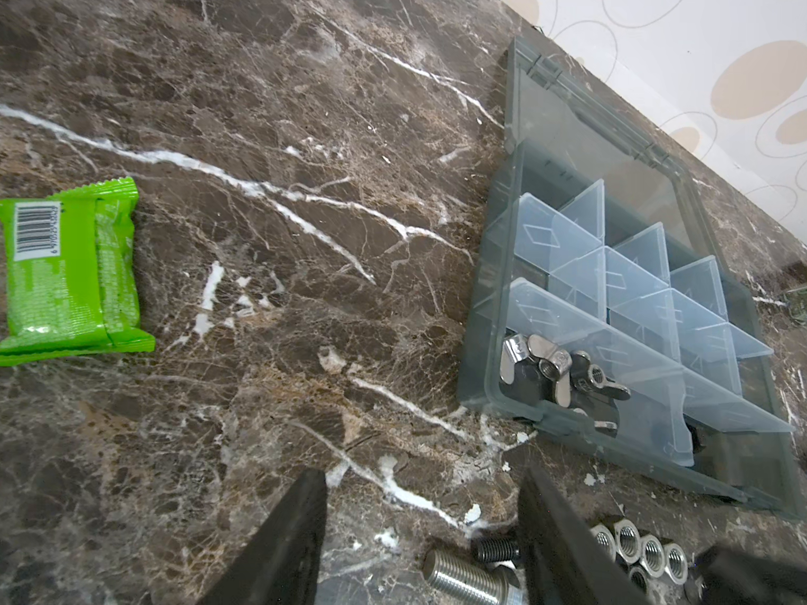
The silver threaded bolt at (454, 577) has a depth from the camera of 18 cm.
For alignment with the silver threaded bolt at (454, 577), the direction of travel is right.
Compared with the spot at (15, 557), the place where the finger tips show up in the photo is higher.
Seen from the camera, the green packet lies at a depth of 15 cm.
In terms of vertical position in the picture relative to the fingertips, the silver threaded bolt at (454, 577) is further down.
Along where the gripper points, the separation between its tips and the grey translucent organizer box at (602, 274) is 16 cm.
